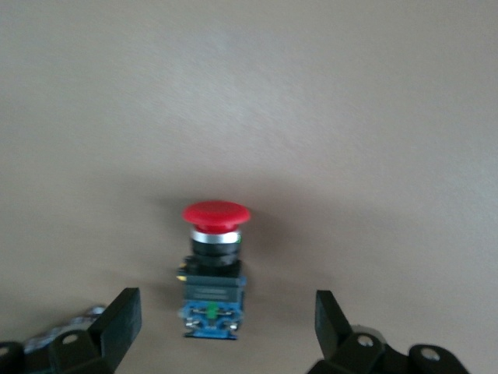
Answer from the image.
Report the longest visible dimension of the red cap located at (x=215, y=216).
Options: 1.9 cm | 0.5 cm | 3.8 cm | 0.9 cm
3.8 cm

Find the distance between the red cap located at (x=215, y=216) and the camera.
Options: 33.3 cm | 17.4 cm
17.4 cm

